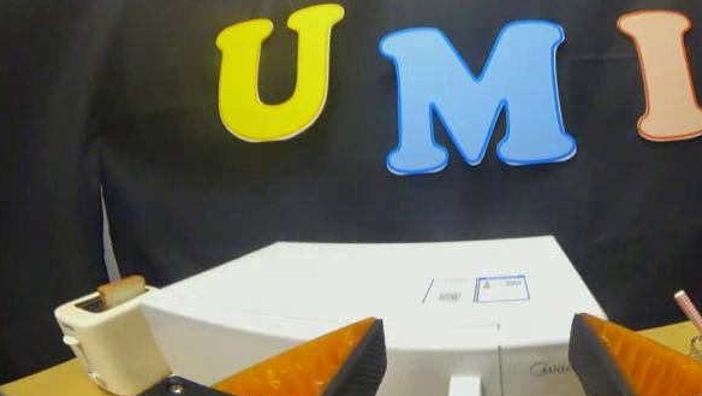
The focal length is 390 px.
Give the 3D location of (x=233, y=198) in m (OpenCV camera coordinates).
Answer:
(-0.243, 0.004, 0.784)

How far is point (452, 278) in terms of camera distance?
1.082ft

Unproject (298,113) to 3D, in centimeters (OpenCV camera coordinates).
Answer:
(-10.3, -17.3, 71.5)

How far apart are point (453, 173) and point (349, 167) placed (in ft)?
0.60

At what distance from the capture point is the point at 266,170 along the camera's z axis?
0.75 m

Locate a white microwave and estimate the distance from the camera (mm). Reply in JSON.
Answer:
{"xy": [376, 297], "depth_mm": 309}

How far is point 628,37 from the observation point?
0.48 meters

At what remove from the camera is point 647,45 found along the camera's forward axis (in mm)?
469

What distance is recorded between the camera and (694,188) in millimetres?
460

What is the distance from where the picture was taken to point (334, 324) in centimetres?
26.4

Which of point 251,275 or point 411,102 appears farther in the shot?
point 411,102

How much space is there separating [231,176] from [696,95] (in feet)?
2.91

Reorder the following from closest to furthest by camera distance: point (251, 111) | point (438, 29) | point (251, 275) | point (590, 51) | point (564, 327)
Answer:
point (564, 327) < point (251, 275) < point (590, 51) < point (438, 29) < point (251, 111)

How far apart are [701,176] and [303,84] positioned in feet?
2.42

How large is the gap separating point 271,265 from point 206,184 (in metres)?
0.45

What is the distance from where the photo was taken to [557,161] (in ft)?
1.81

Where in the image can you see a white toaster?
(109, 342)

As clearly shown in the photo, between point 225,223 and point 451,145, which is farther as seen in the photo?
point 225,223

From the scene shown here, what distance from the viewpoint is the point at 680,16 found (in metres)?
0.43
